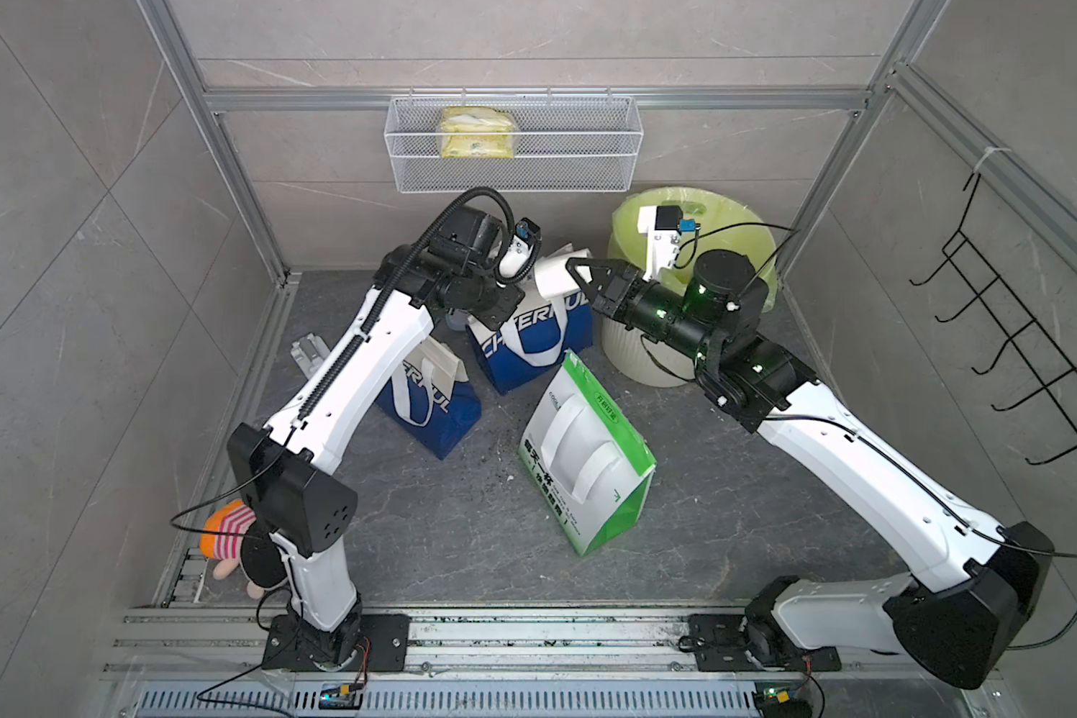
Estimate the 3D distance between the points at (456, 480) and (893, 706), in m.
0.684
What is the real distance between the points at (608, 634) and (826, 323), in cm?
77.8
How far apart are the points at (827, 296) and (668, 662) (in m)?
0.792
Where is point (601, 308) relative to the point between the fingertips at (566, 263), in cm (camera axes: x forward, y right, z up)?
-7.7, 3.0, -5.8
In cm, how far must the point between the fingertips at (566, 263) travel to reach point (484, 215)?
12.8
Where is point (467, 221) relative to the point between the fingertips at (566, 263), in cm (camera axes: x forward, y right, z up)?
-7.7, -11.9, 3.9
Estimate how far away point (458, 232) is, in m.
0.586
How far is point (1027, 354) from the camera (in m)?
0.685
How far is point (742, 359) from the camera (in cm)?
52.5
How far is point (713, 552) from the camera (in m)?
0.834
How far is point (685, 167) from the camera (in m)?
1.065
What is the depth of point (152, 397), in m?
0.829
